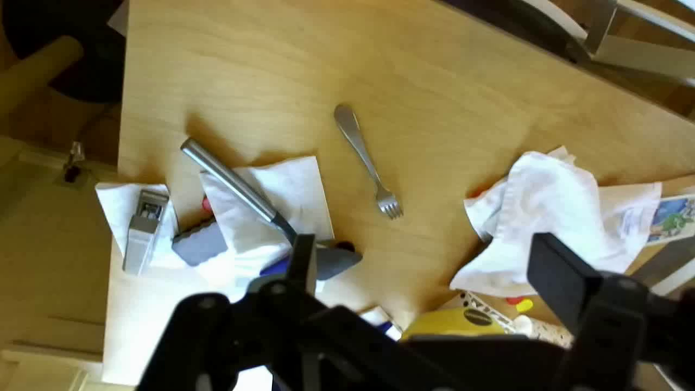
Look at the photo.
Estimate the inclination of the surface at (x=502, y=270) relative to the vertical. Roughly 68°
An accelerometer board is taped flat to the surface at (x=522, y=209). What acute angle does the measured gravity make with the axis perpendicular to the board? Roughly 28°
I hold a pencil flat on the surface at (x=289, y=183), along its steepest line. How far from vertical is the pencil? Roughly 85°
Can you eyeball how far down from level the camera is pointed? Roughly 53°
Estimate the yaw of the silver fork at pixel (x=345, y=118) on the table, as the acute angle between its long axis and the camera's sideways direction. Roughly 65°
